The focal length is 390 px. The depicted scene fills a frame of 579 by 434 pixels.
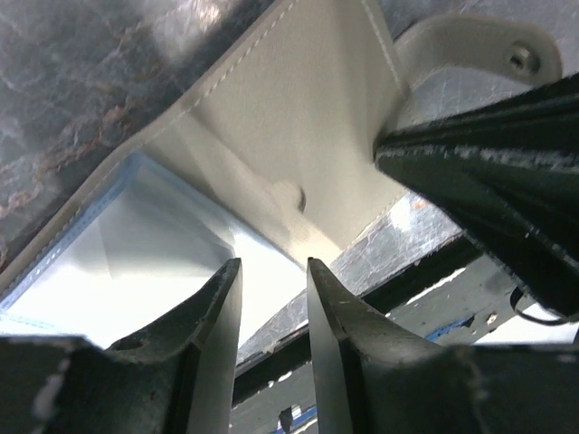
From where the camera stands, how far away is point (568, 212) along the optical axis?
0.11 meters

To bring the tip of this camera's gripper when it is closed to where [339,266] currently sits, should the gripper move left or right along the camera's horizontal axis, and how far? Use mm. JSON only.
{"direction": "right", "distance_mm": 30}

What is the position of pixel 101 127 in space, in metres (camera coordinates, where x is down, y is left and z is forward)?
(-0.025, 0.051, 0.105)

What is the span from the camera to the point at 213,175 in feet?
0.41

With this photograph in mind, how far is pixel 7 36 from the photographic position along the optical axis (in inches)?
3.35

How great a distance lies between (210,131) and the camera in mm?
116

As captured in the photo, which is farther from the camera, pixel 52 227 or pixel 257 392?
pixel 257 392

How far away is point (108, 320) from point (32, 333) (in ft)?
0.08

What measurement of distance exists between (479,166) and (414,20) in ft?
0.18

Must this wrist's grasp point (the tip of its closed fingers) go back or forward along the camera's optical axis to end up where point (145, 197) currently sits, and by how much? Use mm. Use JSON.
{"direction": "back", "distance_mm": 29}

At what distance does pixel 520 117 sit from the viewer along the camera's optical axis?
0.342ft

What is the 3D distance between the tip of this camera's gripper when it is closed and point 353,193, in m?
0.04

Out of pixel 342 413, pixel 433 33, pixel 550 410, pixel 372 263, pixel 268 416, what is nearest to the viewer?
pixel 550 410

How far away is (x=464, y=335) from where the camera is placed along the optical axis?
0.988 ft

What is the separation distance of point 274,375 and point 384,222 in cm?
11.2

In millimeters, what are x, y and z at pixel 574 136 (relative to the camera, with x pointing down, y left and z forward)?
(-18, -63, 88)

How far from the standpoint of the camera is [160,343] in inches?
2.84

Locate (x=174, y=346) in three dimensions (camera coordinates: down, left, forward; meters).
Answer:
(0.023, 0.021, 0.070)

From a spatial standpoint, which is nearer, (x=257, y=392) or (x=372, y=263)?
(x=372, y=263)

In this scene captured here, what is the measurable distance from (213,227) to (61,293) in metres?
0.05

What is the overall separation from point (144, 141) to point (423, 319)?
0.722 ft

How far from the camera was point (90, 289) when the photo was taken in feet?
0.43

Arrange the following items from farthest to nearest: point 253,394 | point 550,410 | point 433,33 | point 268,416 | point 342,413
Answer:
point 268,416
point 253,394
point 433,33
point 342,413
point 550,410

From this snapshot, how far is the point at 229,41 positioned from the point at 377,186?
0.287 ft

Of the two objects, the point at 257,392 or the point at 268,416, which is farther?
the point at 268,416

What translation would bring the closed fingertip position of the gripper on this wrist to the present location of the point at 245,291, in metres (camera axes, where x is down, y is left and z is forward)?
(0.013, 0.013, 0.019)

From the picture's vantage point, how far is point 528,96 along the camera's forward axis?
0.11m
